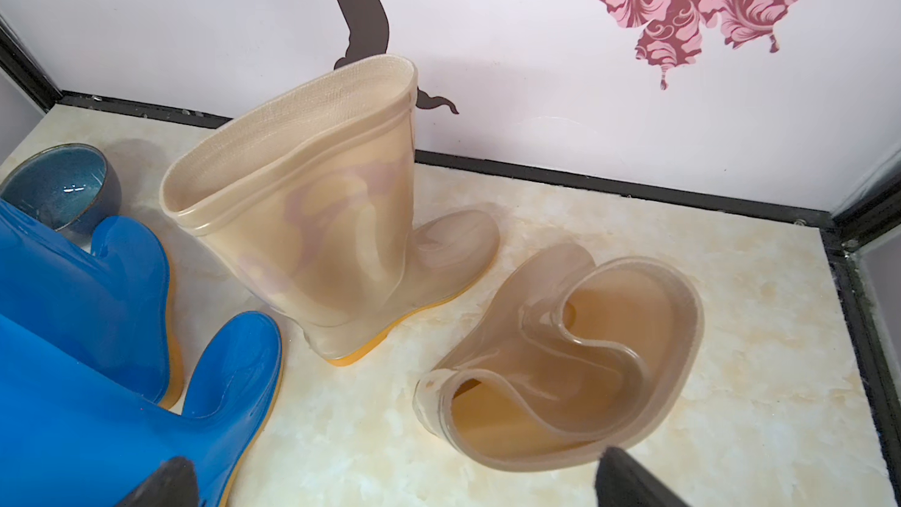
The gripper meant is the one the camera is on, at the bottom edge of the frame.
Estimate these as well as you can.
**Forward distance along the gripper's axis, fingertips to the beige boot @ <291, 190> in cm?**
16.9 cm

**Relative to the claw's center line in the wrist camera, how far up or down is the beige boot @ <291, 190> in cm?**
0.5 cm up

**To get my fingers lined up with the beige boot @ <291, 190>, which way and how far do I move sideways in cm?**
6.5 cm to the left

